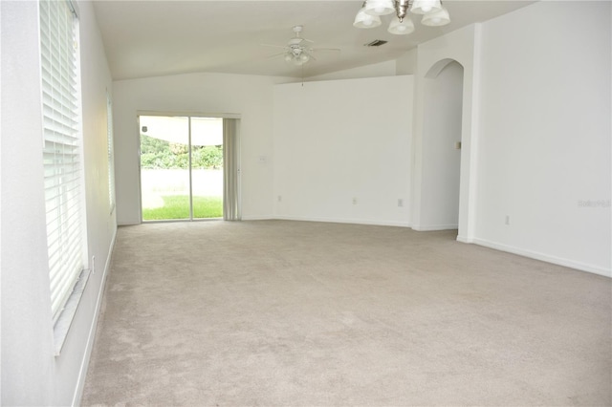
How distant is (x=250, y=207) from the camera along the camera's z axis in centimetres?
965

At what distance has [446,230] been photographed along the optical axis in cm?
812

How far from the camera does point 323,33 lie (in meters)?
6.74

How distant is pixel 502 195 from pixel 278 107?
4946 millimetres

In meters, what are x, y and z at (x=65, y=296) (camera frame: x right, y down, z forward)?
(-1.19, 0.46, 2.30)

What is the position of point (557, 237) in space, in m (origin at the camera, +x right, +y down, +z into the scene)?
(2.97, 0.40, 5.49)

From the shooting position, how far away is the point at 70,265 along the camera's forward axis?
247 centimetres

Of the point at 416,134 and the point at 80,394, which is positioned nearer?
the point at 80,394

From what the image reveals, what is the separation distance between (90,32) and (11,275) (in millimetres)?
3152

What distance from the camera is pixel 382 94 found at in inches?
339

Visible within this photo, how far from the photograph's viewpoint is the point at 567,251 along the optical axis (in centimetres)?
536

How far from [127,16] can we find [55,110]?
3325 millimetres

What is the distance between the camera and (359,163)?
892cm

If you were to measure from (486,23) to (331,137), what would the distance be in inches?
140

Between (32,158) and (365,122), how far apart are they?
7.67 meters

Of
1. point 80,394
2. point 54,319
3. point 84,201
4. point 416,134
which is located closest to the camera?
point 54,319

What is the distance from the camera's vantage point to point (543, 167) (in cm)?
564

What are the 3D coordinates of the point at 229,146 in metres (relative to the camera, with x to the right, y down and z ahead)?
(-1.53, -1.14, 9.34)

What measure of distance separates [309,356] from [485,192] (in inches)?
183

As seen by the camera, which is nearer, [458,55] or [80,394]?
[80,394]

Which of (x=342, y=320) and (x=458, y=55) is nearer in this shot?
(x=342, y=320)

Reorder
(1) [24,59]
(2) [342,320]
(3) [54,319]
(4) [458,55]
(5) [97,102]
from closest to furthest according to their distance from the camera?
(1) [24,59], (3) [54,319], (2) [342,320], (5) [97,102], (4) [458,55]

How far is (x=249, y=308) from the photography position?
12.6 feet
